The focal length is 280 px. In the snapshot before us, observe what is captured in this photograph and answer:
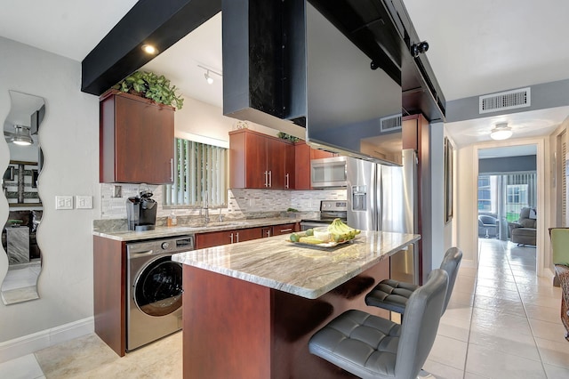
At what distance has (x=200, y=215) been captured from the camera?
3570 millimetres

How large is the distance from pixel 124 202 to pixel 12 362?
1462mm

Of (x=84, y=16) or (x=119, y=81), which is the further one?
(x=119, y=81)

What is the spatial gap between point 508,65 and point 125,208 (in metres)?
4.06

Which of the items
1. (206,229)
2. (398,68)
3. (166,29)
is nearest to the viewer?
(166,29)

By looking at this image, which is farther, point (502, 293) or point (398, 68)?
point (502, 293)

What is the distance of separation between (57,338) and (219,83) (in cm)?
286

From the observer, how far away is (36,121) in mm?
2371

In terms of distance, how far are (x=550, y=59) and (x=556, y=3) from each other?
3.39ft

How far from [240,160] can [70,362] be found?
8.80ft

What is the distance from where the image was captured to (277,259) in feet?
4.65

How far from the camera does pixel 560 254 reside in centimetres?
268

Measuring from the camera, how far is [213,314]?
136 centimetres

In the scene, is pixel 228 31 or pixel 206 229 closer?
pixel 228 31

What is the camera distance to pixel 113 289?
2.33 meters

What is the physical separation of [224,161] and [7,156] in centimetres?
226

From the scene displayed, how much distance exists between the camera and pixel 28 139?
92.0 inches

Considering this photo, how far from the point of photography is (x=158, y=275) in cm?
248

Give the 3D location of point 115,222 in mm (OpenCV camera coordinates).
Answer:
(-1683, 331, 2789)

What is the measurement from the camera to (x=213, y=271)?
134 cm

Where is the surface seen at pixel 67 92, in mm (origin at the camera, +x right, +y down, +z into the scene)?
(-1973, -875, 2547)

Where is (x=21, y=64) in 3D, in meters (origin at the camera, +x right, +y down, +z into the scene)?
(-2.16, -1.03, 2.31)

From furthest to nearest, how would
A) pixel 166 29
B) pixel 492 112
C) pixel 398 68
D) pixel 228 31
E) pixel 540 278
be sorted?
pixel 540 278
pixel 492 112
pixel 398 68
pixel 166 29
pixel 228 31
